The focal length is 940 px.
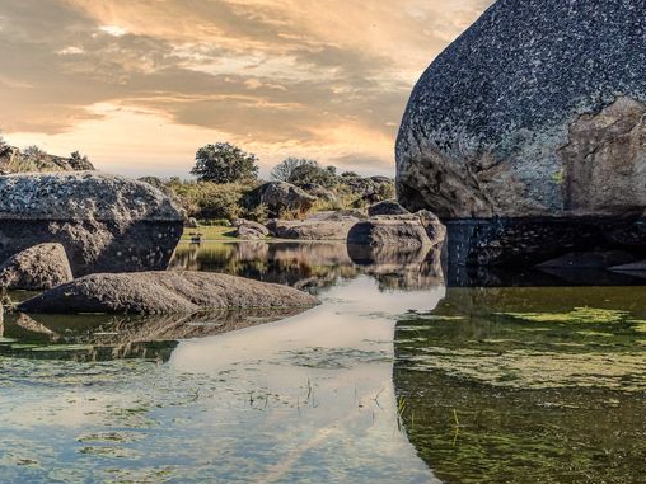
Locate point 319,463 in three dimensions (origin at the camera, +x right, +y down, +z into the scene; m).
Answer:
(-0.01, 0.70, 2.95)

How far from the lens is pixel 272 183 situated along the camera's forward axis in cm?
3384

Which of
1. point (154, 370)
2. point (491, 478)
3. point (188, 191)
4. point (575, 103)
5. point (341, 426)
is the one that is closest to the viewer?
point (491, 478)

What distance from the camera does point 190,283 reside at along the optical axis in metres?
7.73

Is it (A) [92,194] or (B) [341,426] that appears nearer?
(B) [341,426]

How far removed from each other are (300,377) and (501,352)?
4.32ft

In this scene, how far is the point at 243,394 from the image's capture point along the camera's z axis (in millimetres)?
4046

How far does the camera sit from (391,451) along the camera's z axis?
310cm

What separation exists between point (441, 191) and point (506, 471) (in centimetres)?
844

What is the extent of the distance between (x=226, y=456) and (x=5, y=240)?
7608 millimetres

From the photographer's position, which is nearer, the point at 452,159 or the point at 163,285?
the point at 163,285

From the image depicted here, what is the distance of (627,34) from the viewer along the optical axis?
31.5 ft

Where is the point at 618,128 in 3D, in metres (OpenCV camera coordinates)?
(2.90, -1.11, 9.45)

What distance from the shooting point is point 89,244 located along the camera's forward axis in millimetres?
10186

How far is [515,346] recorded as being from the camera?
5459mm

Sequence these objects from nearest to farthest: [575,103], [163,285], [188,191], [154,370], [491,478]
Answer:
1. [491,478]
2. [154,370]
3. [163,285]
4. [575,103]
5. [188,191]

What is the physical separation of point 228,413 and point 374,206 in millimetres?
26204

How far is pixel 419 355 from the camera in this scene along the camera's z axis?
17.1 feet

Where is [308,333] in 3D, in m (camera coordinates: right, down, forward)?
(-0.10, 0.62, 6.29)

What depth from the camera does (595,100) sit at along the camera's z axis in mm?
9472

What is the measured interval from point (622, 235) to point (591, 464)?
7.41 m

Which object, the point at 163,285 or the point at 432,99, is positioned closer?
the point at 163,285

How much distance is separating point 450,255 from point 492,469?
849 centimetres
